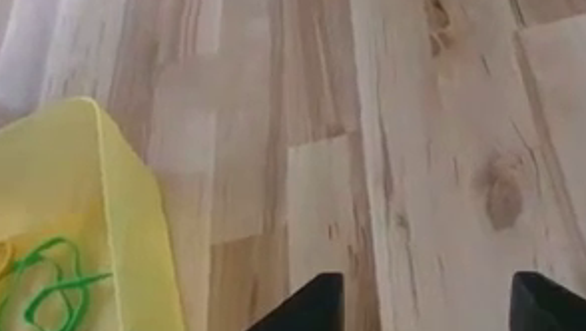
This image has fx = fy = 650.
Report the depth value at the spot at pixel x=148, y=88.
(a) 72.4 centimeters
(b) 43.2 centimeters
(b)

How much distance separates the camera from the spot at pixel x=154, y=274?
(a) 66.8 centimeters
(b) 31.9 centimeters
(b)

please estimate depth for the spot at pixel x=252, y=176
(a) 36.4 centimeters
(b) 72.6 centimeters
(a)

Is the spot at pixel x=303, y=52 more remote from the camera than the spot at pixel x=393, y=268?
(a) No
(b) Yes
(b)

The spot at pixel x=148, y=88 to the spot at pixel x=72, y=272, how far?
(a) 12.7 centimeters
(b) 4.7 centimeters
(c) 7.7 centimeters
(a)

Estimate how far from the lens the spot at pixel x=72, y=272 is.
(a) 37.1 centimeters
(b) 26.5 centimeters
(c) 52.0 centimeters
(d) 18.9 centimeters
(a)

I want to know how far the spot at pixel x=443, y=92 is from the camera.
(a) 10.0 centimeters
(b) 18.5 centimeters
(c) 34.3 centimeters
(c)

